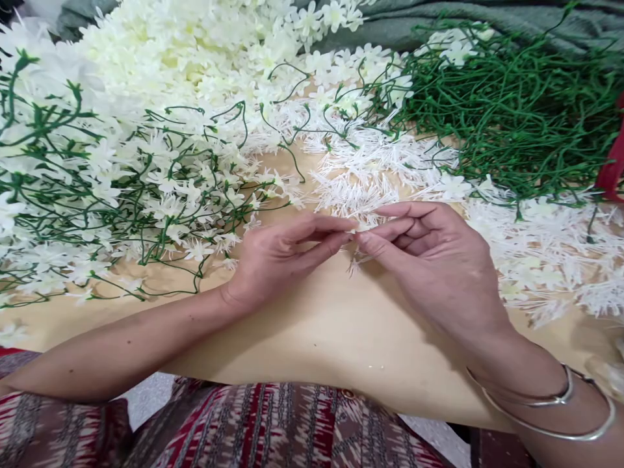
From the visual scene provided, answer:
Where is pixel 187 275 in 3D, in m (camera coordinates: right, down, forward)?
(-0.148, 0.066, 0.221)

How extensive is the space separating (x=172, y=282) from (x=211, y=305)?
0.086 metres

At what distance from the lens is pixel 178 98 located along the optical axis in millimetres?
240

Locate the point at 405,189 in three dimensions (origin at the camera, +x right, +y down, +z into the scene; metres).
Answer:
(0.108, -0.070, 0.281)

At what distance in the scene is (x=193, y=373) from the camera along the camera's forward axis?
20.1 centimetres

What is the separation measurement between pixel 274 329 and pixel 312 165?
26.4 centimetres

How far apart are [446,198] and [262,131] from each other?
0.792ft

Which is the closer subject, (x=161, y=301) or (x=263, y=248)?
(x=263, y=248)

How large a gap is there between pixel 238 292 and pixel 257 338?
3.74 inches

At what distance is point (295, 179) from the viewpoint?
0.801 ft

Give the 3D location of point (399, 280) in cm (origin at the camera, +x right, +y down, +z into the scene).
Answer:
(6.4, 4.7, 17.6)

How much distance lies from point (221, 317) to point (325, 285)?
120mm

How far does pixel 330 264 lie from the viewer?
24.9 cm

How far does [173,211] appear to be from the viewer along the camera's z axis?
16.5cm

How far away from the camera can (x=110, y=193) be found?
5.04 inches

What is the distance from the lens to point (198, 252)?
20.0cm

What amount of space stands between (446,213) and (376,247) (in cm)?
6.2

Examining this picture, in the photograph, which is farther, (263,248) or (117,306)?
(117,306)

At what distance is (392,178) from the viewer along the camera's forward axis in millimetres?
282

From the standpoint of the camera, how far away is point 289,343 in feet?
0.732
